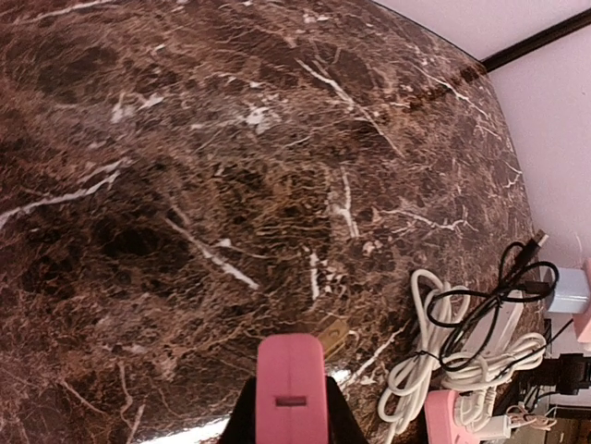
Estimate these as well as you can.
Input: What's the depth of pixel column 295, row 138 in this frame? Roughly is fine. Tell me briefly.
Output: Approximately 28 cm.
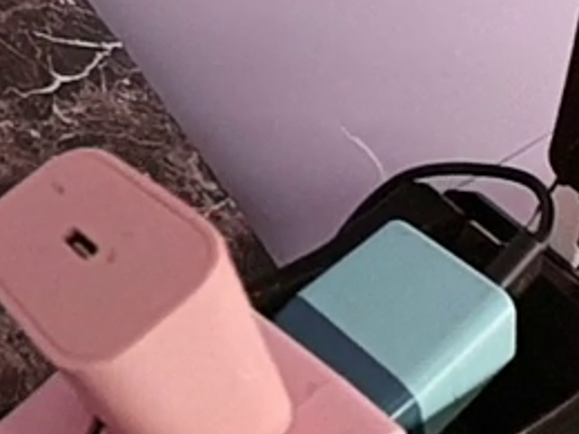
Input: What's the depth of pixel column 524, row 310 in this frame? Roughly is fine. Tell me briefly.
Output: Approximately 19 cm.
